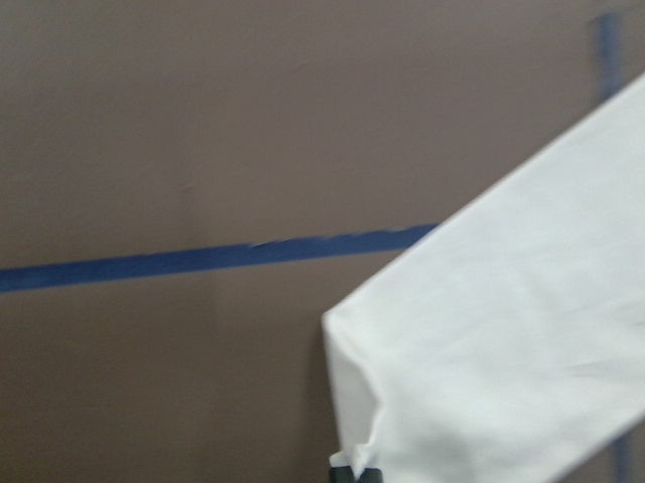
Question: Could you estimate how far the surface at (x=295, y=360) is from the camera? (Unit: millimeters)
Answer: 202

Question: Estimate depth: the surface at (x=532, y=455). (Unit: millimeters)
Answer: 207

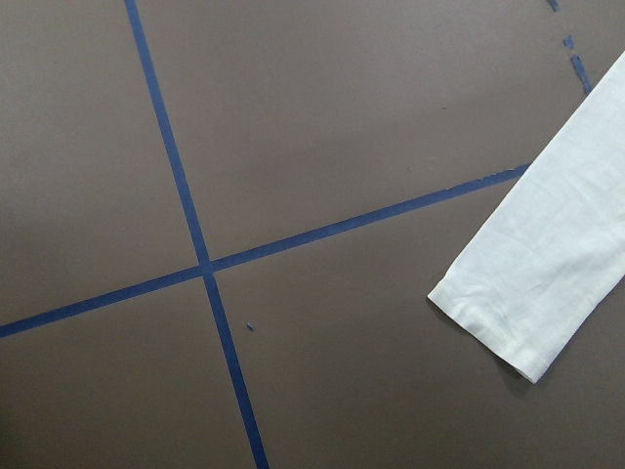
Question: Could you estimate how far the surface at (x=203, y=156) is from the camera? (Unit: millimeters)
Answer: 418

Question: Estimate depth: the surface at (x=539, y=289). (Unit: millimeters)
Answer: 410

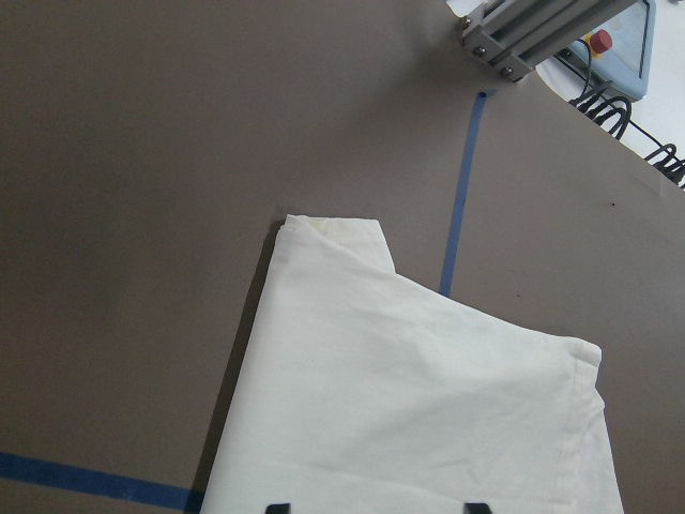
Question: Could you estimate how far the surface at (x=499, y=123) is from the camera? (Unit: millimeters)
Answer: 428

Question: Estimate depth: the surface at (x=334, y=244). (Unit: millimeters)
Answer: 322

